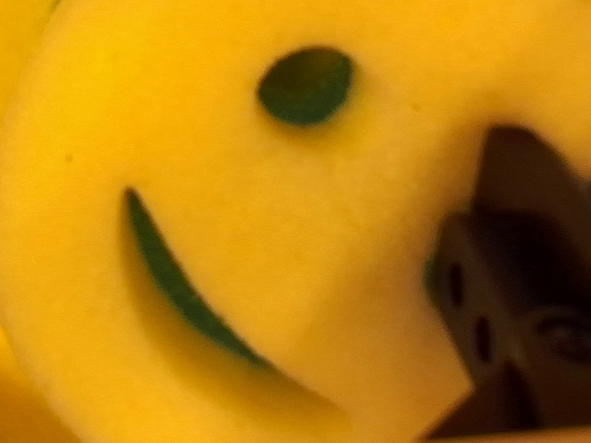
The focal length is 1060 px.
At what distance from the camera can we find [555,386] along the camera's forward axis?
11.0 cm

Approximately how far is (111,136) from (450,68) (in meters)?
0.047

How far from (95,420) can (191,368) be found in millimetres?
17

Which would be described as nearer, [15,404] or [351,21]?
[351,21]

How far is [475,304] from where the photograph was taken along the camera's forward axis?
140 mm

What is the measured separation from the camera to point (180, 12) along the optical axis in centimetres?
14.2

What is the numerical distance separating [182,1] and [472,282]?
53 millimetres

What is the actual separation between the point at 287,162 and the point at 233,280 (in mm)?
19

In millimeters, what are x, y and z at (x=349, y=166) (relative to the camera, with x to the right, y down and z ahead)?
(7, -8, 152)

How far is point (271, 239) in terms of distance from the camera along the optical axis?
0.154 m

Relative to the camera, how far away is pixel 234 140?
14.9cm

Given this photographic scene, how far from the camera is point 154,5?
0.463ft

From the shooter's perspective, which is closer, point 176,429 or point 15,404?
point 176,429

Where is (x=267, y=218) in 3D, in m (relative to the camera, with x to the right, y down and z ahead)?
(-0.004, 0.000, 0.153)

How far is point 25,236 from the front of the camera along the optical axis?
14.8cm

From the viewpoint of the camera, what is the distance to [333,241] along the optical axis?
0.511 feet

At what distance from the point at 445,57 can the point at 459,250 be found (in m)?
0.026

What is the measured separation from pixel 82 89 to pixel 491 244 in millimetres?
58

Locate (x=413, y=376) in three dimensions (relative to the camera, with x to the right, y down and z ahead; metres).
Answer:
(0.017, 0.023, 0.165)

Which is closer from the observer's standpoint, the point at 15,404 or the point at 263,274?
the point at 263,274

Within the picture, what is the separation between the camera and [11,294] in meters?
0.151
